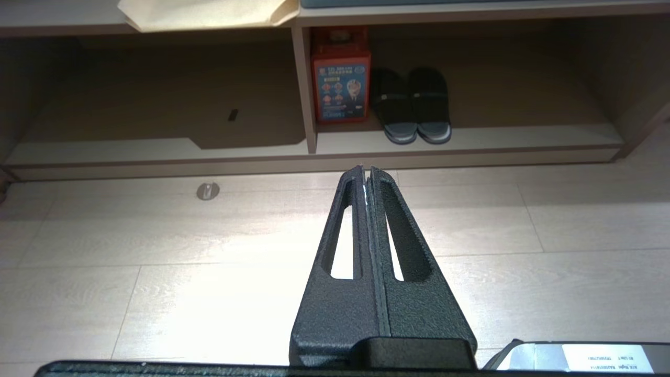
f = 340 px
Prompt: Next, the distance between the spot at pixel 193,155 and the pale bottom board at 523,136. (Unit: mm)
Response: about 840 mm

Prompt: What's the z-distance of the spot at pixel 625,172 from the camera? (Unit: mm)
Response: about 878 mm

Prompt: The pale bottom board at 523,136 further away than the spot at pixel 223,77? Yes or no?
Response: no

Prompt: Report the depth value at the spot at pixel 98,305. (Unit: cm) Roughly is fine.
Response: about 72 cm

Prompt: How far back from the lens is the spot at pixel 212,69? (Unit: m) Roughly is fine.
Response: about 1.04 m

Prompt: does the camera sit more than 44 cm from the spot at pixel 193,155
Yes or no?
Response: yes

